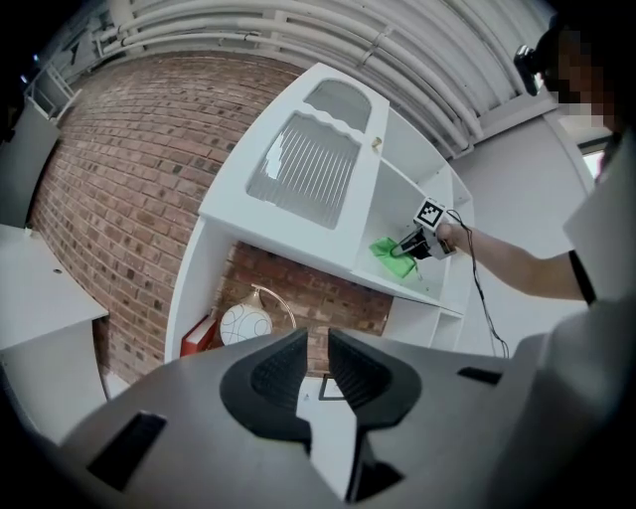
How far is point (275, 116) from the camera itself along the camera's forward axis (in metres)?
0.25

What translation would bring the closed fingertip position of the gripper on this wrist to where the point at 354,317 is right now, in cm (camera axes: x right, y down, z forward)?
(16.4, 24.0, 54.3)

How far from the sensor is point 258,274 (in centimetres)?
53.2

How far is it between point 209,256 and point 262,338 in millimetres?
291

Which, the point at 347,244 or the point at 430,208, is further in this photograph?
the point at 430,208

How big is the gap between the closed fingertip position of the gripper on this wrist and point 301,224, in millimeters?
188

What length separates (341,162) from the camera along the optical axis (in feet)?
0.98

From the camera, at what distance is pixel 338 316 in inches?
24.73

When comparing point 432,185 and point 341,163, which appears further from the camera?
point 432,185

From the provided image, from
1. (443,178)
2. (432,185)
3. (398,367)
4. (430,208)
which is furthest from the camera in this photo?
(432,185)

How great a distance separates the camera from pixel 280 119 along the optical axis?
0.25 metres

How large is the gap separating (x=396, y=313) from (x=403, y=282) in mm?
139

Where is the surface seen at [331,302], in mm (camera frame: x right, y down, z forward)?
(61, 207, 620)

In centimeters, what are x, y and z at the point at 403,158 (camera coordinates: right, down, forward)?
(41.8, -46.2, 59.1)

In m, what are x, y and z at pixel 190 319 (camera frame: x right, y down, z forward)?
(-0.283, 0.146, 0.260)

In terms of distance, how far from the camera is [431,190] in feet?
1.90

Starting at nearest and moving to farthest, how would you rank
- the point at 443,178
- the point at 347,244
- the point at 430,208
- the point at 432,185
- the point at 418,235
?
the point at 347,244 < the point at 430,208 < the point at 418,235 < the point at 443,178 < the point at 432,185

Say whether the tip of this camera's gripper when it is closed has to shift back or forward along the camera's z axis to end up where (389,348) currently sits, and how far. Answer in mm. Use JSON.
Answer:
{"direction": "back", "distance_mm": 40}

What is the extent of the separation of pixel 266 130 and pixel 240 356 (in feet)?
1.17

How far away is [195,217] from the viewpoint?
466 millimetres

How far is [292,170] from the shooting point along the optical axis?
0.27m

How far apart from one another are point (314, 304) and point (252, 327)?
321 mm

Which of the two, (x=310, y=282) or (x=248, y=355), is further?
(x=310, y=282)

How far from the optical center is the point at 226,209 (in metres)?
0.22

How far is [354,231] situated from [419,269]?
1.424 ft

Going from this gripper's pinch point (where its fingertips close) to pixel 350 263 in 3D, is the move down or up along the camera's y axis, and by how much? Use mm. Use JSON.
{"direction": "up", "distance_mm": 35}

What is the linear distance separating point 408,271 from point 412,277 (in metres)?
0.17
